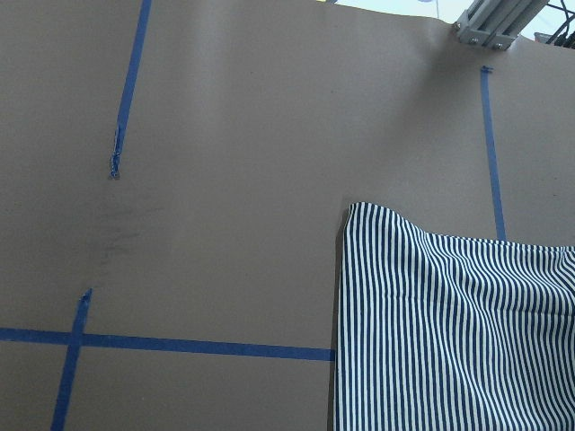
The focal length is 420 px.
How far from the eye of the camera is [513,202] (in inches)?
17.87

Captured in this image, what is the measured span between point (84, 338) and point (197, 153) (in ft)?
0.632

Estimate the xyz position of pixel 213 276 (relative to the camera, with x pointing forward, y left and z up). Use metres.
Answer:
(0.376, 0.067, -0.052)

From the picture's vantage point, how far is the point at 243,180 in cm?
40.9

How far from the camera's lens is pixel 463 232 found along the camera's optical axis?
43.3 centimetres

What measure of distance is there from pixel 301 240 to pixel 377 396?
154 mm

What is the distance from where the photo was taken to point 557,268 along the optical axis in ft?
1.431

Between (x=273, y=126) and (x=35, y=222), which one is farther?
(x=273, y=126)

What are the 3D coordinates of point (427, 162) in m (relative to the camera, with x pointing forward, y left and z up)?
(0.452, -0.150, 0.060)

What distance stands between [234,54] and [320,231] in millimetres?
216

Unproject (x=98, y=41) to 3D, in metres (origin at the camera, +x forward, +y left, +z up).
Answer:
(0.431, 0.196, 0.182)

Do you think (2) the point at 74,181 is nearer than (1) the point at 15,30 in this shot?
Yes

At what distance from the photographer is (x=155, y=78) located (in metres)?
0.429

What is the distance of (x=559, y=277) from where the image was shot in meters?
0.431

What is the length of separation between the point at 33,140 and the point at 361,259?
1.074 feet

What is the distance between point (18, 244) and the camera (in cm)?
35.7

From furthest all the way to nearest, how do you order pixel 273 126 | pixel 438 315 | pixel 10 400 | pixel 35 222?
pixel 273 126, pixel 438 315, pixel 35 222, pixel 10 400

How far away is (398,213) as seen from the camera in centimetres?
42.7

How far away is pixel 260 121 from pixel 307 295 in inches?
7.25

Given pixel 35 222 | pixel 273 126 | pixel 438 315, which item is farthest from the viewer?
pixel 273 126

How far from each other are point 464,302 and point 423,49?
0.980ft

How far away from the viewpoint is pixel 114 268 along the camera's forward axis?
1.194 feet

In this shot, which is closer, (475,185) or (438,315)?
(438,315)
